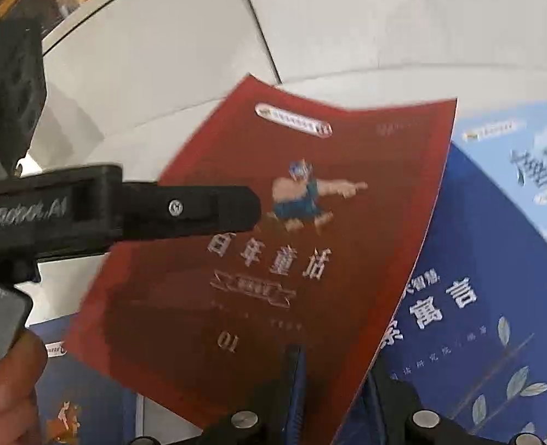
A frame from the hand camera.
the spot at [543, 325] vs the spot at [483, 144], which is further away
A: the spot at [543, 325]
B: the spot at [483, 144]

B

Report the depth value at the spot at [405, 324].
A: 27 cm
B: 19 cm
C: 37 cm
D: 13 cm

D

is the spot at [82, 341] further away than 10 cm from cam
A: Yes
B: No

A

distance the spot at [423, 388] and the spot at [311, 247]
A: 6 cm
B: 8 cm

B

